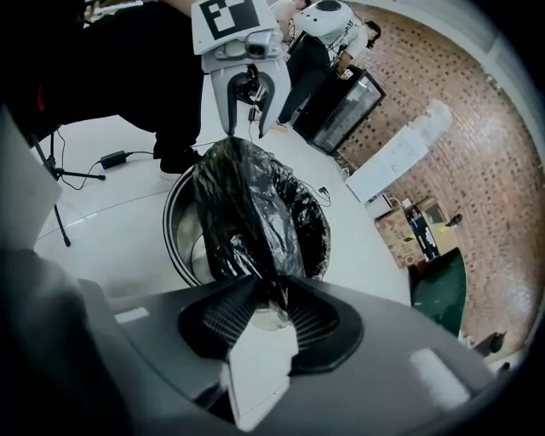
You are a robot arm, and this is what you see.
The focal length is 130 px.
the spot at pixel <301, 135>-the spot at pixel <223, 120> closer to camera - the spot at pixel <223, 120>
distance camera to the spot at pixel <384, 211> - 108.8 cm
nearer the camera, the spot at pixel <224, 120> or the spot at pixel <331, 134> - the spot at pixel <224, 120>
